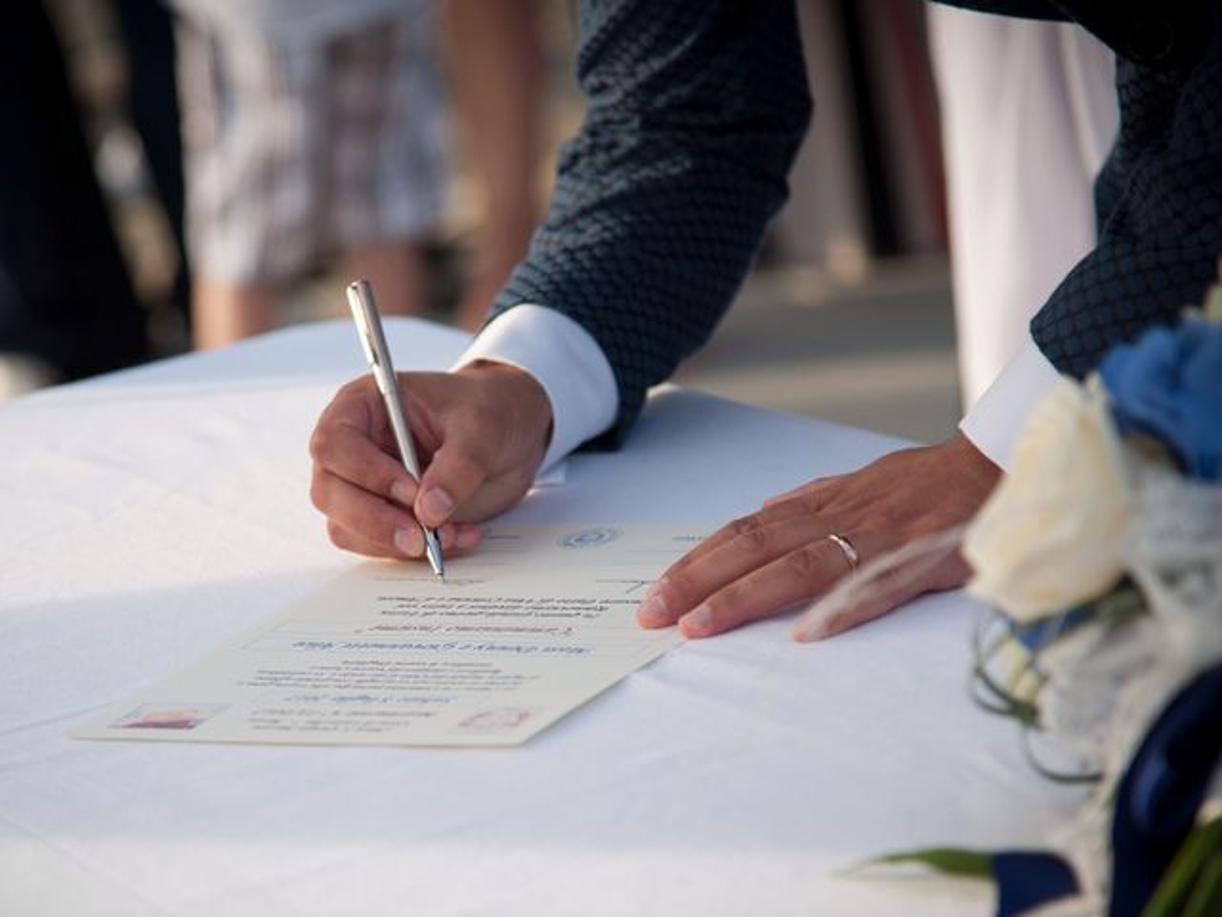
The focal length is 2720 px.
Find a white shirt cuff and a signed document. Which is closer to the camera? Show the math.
White shirt cuff: pixel (554, 371), depth: about 121.7 cm
Signed document: pixel (428, 650), depth: about 98.2 cm
Compare the depths: 98.2 < 121.7
Answer: signed document
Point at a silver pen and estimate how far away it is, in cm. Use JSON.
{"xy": [390, 396], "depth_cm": 111.4}
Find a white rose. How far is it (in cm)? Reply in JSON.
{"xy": [1054, 511], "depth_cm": 73.7}
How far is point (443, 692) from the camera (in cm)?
93.7
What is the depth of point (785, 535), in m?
1.016
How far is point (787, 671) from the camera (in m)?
0.934
